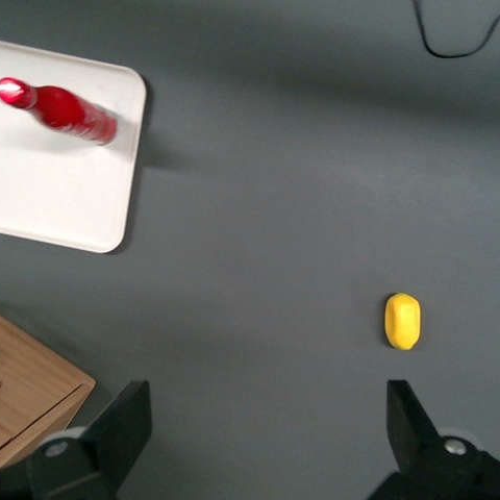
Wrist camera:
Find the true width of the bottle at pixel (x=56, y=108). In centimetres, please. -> 4.7
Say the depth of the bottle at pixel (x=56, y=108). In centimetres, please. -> 44.1
